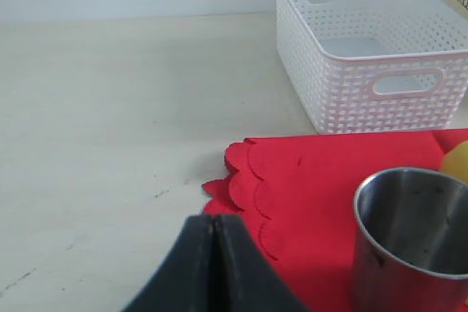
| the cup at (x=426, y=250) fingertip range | 9 inches |
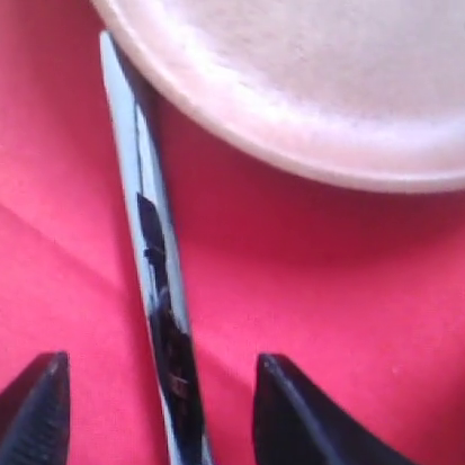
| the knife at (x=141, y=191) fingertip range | 2 inches |
